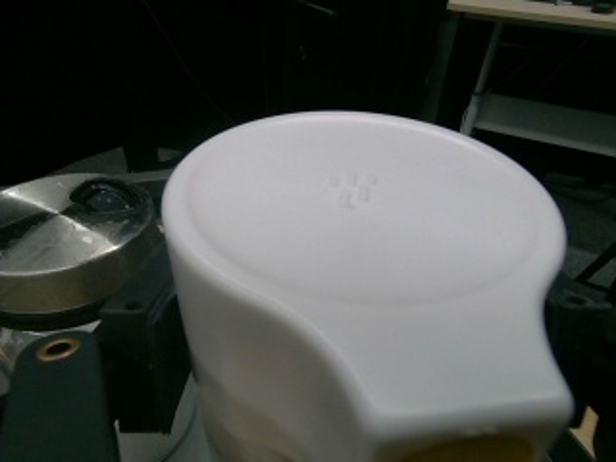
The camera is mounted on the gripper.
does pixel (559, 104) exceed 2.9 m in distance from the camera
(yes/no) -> No.
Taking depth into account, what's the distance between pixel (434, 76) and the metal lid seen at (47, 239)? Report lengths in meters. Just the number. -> 2.5
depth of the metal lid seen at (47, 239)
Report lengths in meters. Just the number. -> 0.1
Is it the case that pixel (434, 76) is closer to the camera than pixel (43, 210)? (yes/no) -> No.
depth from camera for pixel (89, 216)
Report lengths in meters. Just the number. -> 0.1
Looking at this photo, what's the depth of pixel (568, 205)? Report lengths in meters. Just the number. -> 2.1
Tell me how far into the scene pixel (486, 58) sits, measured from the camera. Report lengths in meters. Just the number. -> 2.0
